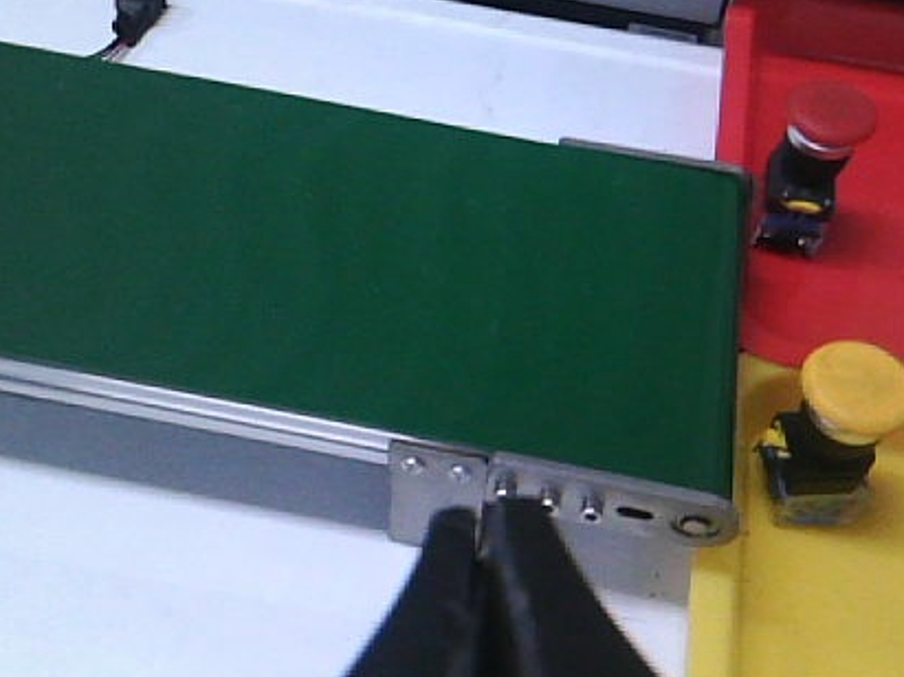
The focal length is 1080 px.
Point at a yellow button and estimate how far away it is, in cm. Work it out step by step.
Pixel: (863, 396)
Edge pixels: (833, 341), (881, 435)
Size in pixels = sqrt((881 - 833)**2 + (435 - 341)**2) = 106 px
Real size ~ 3.6 cm
Distance from the camera = focal length * real size / size in pixels = 1080 * 3.6 / 106 = 36.7 cm
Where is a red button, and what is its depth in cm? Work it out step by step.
Pixel: (828, 111)
Edge pixels: (788, 114), (876, 114)
Size in pixels = 876 - 788 = 88 px
Real size ~ 3.6 cm
Distance from the camera = focal length * real size / size in pixels = 1080 * 3.6 / 88 = 44.2 cm
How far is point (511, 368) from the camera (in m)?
0.369
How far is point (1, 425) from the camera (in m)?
0.422
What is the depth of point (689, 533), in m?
0.353
